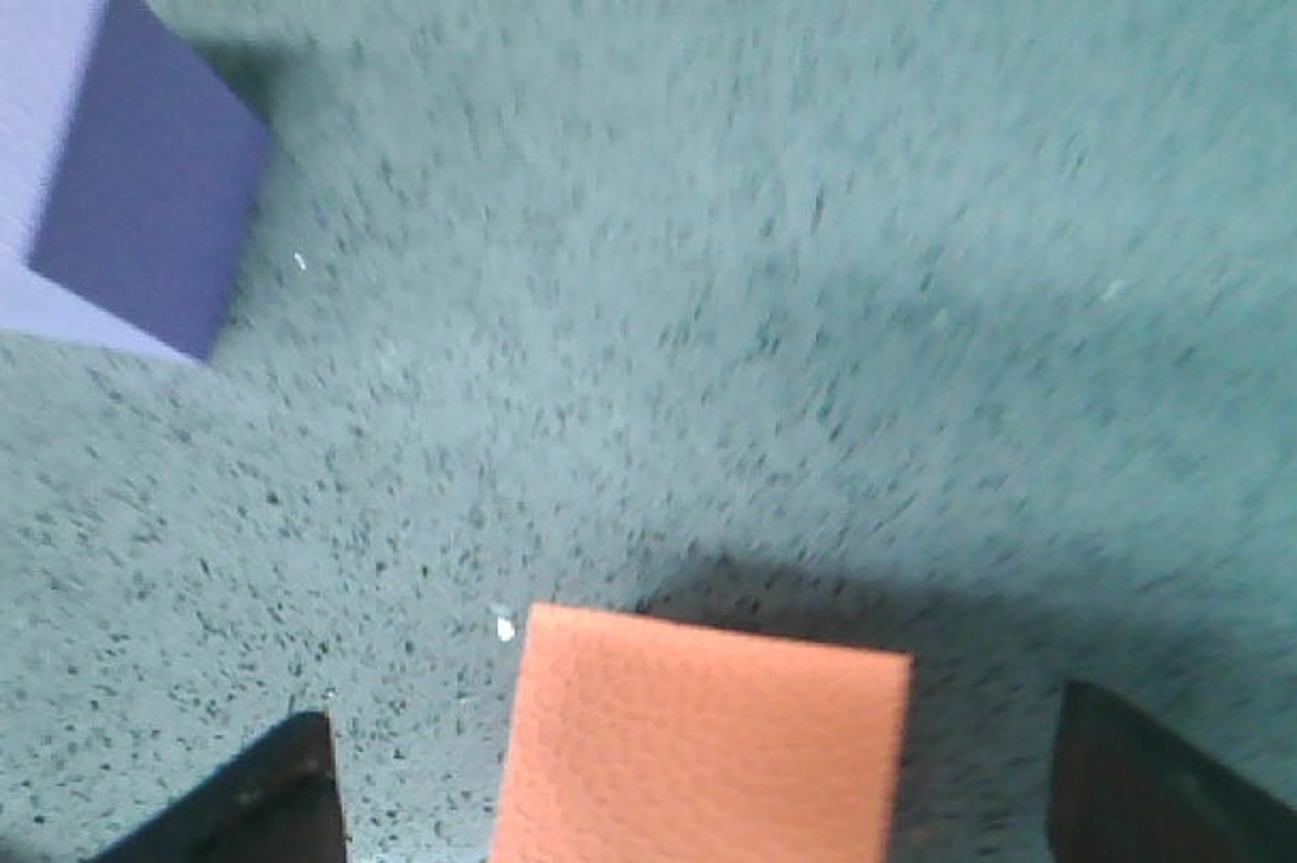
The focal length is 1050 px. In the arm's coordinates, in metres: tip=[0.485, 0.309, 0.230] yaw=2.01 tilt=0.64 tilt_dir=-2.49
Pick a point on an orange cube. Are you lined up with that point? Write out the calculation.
Orange cube: at (699, 778)
Spot straight below the gripper: (753, 774)
Offset right in the picture ≈ -0.008 m
Offset up in the picture ≈ -0.001 m
Picture right, in the arm's axes = (cos(yaw), sin(yaw)) = (cos(2.01), sin(2.01)) = (-0.425, 0.905)
Picture up, in the arm's axes = (-sin(yaw), cos(yaw)) = (-0.905, -0.425)
Move = offset right × picture right + offset up × picture up = -0.008 × (-0.425, 0.905) + (-0.001) × (-0.905, -0.425) = (0.004, -0.007) m
New position = tip + move = (0.485, 0.309) + (0.004, -0.007) = (0.489, 0.302) m
Distance to move = √(0.004² + (-0.007)²) = 0.008 m
Lined up (within 0.02 m)? 0.008 < 0.02, so yes
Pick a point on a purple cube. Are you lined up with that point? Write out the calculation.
Purple cube: at (131, 150)
Spot straight below the gripper: (753, 774)
Offset right in the picture ≈ -0.118 m
Offset up in the picture ≈ 0.122 m
Picture right, in the arm's axes = (cos(yaw), sin(yaw)) = (cos(2.01), sin(2.01)) = (-0.425, 0.905)
Picture up, in the arm's axes = (-sin(yaw), cos(yaw)) = (-0.905, -0.425)
Move = offset right × picture right + offset up × picture up = -0.118 × (-0.425, 0.905) + 0.122 × (-0.905, -0.425) = (-0.060, -0.159) m
New position = tip + move = (0.485, 0.309) + (-0.060, -0.159) = (0.425, 0.150) m
Distance to move = √((-0.060)² + (-0.159)²) = 0.170 m
Lined up (within 0.02 m)? 0.170 ≥ 0.02, so no
